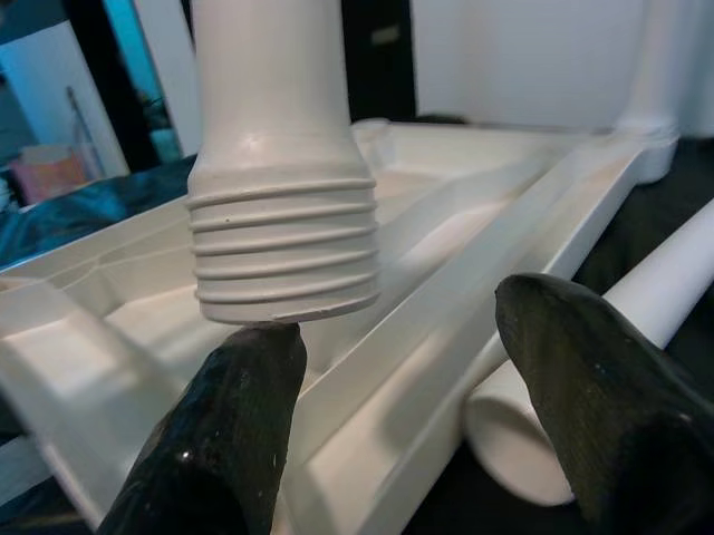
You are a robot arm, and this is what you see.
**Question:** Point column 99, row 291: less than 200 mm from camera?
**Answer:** nope

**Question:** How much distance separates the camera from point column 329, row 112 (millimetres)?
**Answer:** approximately 94 mm

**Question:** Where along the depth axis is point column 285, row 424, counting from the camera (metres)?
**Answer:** approximately 0.088 m

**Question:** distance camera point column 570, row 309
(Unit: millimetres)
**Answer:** approximately 74 mm

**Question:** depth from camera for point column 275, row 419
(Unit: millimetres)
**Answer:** approximately 81 mm

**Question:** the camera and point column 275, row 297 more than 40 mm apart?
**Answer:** yep

